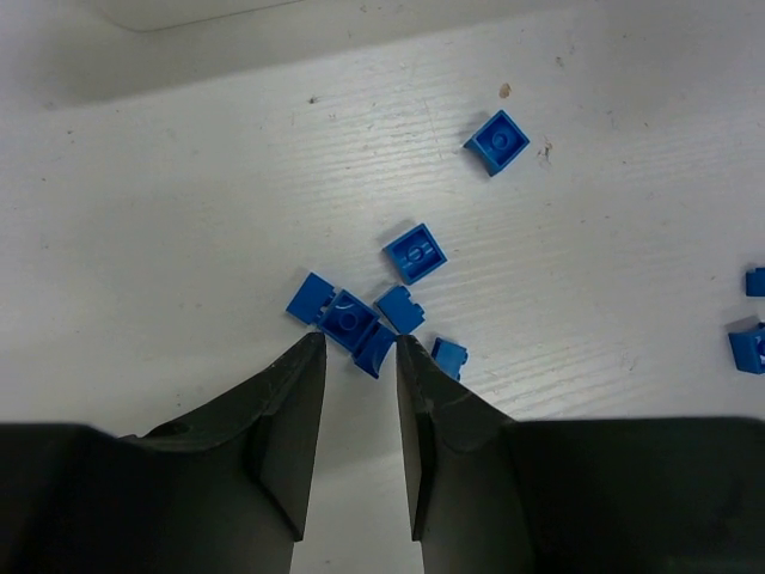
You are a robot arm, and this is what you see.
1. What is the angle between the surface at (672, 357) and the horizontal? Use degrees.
0
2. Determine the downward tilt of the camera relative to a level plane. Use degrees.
83
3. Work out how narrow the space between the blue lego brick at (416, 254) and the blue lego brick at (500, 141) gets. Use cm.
3.1
